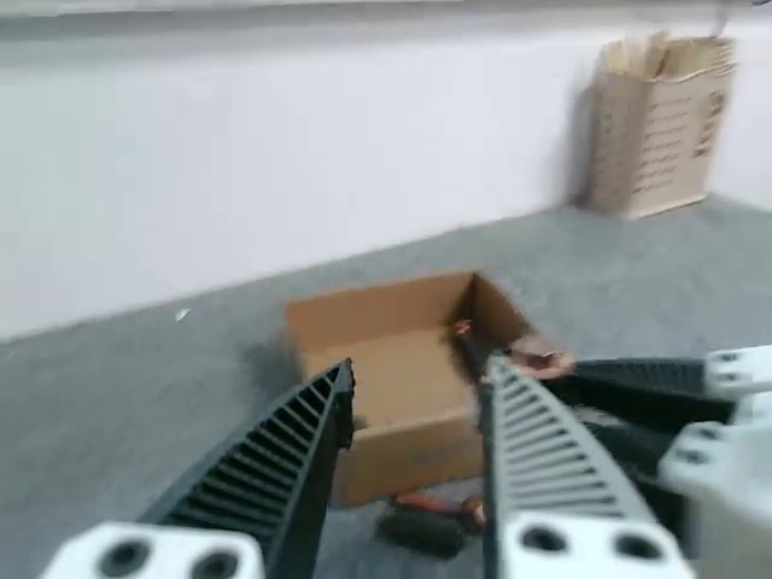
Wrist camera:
Q: Can you tell me whether the tan slatted container seen at 656,122 or the copper bolt seen at 425,501 is closer to the camera?
A: copper bolt
Q: the tan slatted container seen at 656,122 how wide
(in millimetres) Just the number.
A: 147
